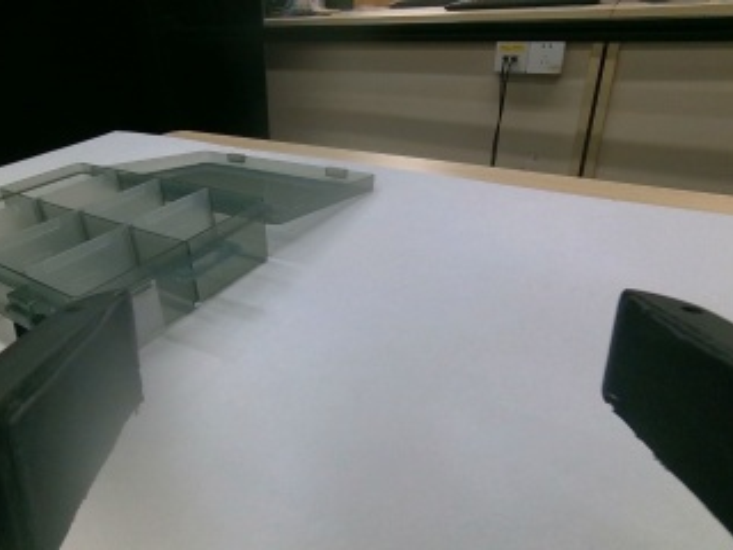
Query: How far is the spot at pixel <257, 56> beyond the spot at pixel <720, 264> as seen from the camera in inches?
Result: Estimated 40.6 inches.
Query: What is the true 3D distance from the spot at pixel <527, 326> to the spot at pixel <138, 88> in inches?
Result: About 40.5 inches apart.
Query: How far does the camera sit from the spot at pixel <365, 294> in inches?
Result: Approximately 11.0 inches.
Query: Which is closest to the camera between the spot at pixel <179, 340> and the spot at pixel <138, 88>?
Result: Pretty sure it's the spot at pixel <179, 340>.
